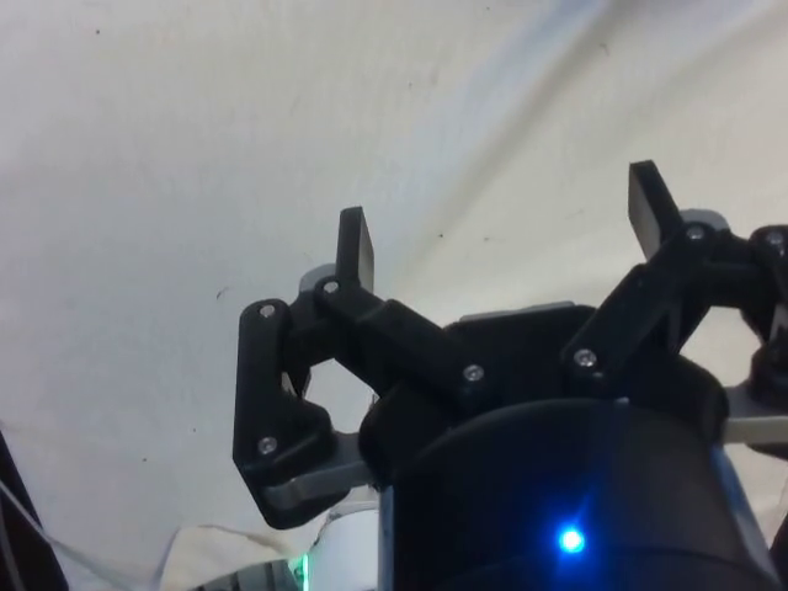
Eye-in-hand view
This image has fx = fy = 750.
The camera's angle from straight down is 35°.
